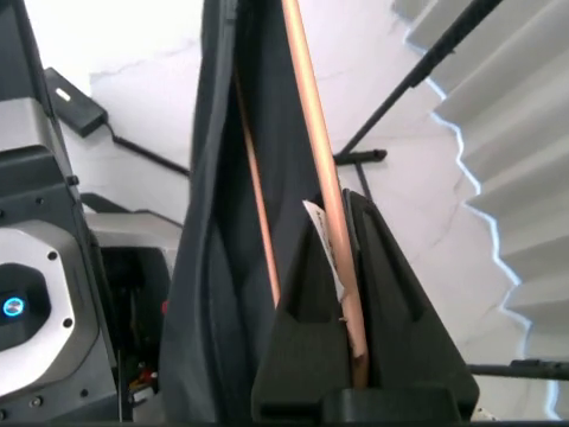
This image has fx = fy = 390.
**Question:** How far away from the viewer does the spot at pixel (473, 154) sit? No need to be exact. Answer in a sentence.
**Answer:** Along the camera's viewing axis, the spot at pixel (473, 154) is 149 cm out.

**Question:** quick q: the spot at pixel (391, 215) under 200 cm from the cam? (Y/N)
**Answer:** Y

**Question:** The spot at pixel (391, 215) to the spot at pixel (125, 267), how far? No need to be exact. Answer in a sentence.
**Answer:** A string stretched from the spot at pixel (391, 215) to the spot at pixel (125, 267) would measure 90 cm.

